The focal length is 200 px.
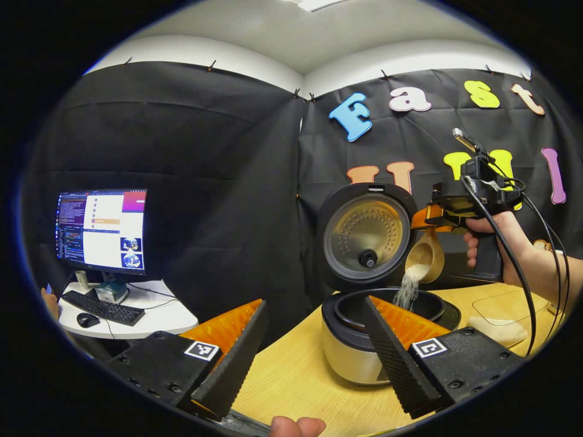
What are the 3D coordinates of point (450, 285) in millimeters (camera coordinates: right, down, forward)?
(623, 311, 529)

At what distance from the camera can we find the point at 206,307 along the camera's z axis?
2.386ft

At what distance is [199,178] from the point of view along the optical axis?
0.746 metres

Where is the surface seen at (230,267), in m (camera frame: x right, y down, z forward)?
(-0.277, 0.247, 0.804)

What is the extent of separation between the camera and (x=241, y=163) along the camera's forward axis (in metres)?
0.860

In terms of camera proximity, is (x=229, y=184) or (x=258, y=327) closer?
(x=258, y=327)

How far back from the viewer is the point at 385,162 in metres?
0.749

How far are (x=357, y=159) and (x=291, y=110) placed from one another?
1.910 ft

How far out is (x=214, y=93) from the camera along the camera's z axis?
2.308 feet

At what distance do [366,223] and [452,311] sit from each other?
0.248 m

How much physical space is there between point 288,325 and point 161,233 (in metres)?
0.790

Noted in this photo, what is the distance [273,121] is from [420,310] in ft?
3.697

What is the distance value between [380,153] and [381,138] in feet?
0.310

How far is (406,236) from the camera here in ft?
1.158

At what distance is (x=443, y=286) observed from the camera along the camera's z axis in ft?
1.795

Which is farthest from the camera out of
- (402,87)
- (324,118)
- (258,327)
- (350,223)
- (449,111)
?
(324,118)

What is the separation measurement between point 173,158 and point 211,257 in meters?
0.505

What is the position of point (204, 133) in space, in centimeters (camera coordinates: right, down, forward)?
(-40.2, -42.8, 72.5)

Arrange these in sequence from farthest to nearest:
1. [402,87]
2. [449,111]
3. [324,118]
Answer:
1. [324,118]
2. [402,87]
3. [449,111]

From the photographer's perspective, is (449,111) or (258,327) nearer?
(258,327)

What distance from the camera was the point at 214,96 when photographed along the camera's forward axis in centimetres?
70.8

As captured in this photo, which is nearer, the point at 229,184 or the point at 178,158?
the point at 178,158

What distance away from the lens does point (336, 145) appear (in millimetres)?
936
